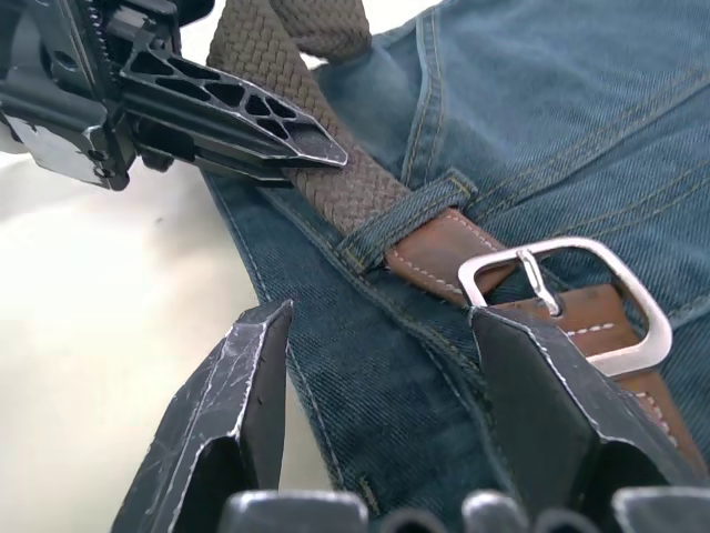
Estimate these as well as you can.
Comparing how far the braided belt at (333, 178) and the silver buckle at (539, 280) are from the camera, the farther is the braided belt.
Seen from the camera, of the surface at (416, 468) and the surface at (524, 17) the further one is the surface at (524, 17).
The range from the camera to the surface at (577, 424) is 0.062 m.
In this image, the depth of the surface at (666, 258) is roughly 0.125 m.
Of the surface at (425, 43) and the surface at (392, 388), the shallower in depth is the surface at (392, 388).
